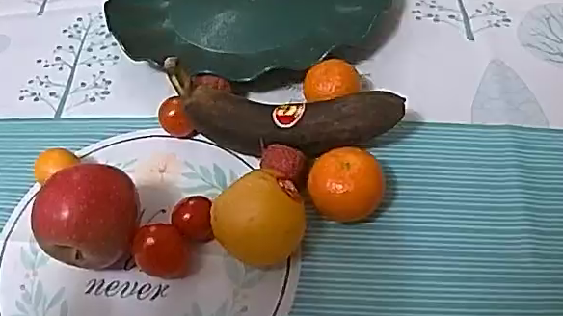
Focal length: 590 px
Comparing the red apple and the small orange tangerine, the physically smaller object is the small orange tangerine.
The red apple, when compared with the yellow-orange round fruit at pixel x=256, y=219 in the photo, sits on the left.
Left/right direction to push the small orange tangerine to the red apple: left.
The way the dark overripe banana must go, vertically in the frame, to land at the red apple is down.
